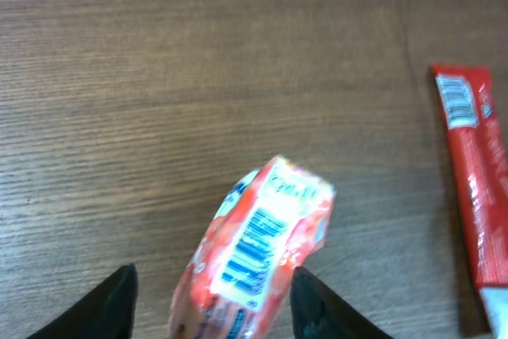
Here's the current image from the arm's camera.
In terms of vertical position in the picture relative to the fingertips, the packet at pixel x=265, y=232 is further up.
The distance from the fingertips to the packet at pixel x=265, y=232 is 2.3 centimeters.
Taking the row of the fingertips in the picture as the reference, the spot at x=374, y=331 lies below it.
